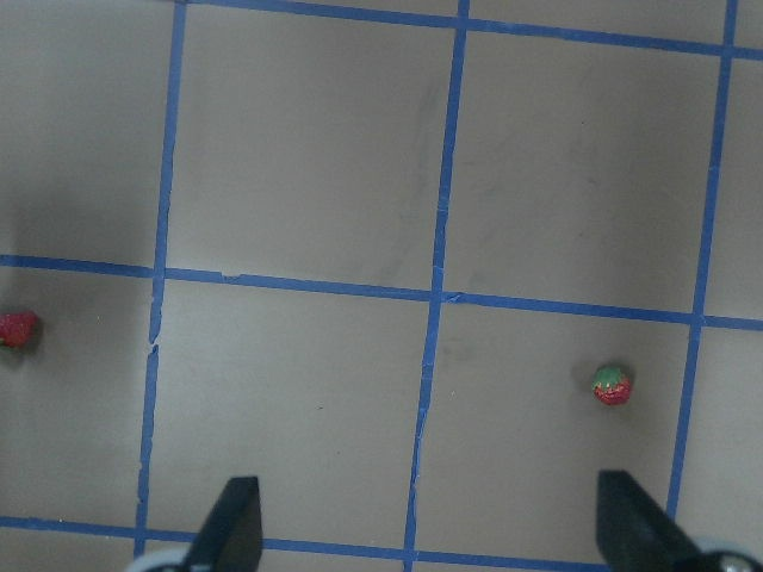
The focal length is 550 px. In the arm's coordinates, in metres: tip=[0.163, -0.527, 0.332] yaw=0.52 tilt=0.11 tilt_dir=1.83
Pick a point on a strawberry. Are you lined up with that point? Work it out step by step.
Strawberry: at (17, 327)
Where the gripper would land: (391, 354)
Offset right in the image ≈ -0.312 m
Offset up in the image ≈ 0.035 m
Image right, in the arm's axes = (cos(yaw), sin(yaw)) = (cos(0.52), sin(0.52)) = (0.868, 0.497)
Image up, in the arm's axes = (-sin(yaw), cos(yaw)) = (-0.497, 0.868)
Move = offset right × image right + offset up × image up = -0.312 × (0.868, 0.497) + 0.035 × (-0.497, 0.868) = (-0.288, -0.125) m
New position = tip + move = (0.163, -0.527) + (-0.288, -0.125) = (-0.125, -0.652) m
Distance to move = √((-0.288)² + (-0.125)²) = 0.314 m
Lined up (within 0.02 m)? 0.314 ≥ 0.02, so no
